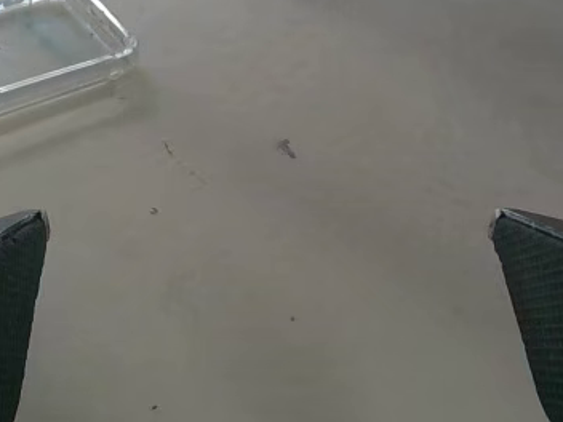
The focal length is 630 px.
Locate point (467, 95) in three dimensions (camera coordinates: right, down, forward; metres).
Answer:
(0.071, -0.045, 0.252)

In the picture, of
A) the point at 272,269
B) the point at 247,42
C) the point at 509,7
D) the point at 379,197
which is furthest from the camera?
the point at 509,7

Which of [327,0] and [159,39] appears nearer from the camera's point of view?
[159,39]

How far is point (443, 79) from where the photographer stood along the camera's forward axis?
25.5 cm

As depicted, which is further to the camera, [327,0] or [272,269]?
[327,0]

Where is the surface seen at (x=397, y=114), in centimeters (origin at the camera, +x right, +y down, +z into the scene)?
(4.1, -3.5, 23.4)

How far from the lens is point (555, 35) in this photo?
297 millimetres

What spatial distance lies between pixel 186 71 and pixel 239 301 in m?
0.09

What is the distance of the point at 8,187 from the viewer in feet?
0.56

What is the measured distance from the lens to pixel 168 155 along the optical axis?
0.19 m

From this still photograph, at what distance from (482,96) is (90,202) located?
0.16 metres

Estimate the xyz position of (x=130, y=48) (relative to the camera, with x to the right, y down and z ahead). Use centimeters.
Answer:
(-5.4, -5.8, 21.9)

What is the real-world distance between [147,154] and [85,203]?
0.03 meters

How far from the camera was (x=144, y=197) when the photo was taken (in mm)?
181

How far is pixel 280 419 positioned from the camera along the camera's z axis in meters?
0.15

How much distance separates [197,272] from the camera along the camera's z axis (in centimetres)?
16.9

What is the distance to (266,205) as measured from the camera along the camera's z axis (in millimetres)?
191

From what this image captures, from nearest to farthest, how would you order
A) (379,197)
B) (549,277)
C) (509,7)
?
(549,277) → (379,197) → (509,7)

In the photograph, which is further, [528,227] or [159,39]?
[159,39]

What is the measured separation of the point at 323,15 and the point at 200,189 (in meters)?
0.12

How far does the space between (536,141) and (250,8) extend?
0.397 feet

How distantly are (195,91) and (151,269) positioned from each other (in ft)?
0.25

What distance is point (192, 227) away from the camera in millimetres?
179
